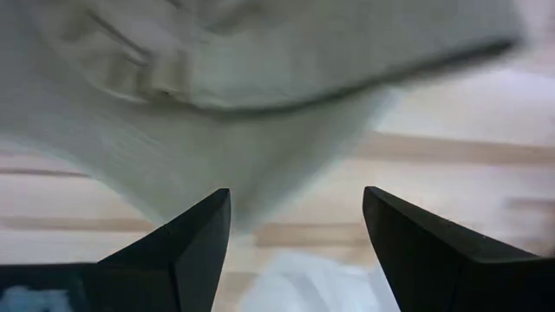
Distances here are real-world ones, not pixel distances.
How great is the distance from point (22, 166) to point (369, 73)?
0.193 meters

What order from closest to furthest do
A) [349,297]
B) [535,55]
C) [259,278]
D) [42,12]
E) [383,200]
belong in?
[383,200] < [42,12] < [535,55] < [259,278] < [349,297]

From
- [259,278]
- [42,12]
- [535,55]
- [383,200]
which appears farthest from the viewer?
[259,278]

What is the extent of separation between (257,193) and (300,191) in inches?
1.09

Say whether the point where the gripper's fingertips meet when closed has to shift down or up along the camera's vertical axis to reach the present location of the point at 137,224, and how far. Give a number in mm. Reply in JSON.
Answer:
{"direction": "down", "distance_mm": 27}

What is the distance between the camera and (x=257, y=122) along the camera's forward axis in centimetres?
15.3

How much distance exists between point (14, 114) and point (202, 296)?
0.137 metres

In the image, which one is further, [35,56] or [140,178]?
[140,178]

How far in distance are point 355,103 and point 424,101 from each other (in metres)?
0.040

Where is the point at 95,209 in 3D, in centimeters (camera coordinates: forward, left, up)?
(17.5, 11.3, -3.4)

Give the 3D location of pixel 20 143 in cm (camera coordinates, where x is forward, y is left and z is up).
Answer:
(14.5, 13.3, 0.6)

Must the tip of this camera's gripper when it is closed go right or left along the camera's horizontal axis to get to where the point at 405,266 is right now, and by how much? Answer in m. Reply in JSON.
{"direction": "right", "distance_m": 0.026}

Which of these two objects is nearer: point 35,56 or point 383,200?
point 383,200

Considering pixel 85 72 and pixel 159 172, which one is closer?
pixel 85 72

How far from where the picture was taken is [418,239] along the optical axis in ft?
0.237

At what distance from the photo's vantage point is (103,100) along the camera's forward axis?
138 mm

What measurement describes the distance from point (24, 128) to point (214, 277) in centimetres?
13.2

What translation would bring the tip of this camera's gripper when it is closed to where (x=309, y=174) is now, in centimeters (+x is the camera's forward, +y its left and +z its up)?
(6.8, -1.0, 0.6)

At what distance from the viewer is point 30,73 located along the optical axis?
12.7cm

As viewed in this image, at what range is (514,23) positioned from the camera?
0.138 m

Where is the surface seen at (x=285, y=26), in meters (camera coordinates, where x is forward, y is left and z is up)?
(0.127, -0.004, 0.058)

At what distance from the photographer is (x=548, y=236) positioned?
0.249 m

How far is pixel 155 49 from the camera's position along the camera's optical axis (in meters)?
0.127

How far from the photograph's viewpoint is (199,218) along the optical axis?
7.9 cm

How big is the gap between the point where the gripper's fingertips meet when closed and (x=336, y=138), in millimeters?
66

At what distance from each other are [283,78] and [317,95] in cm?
2.1

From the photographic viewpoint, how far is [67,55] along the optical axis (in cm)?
12.5
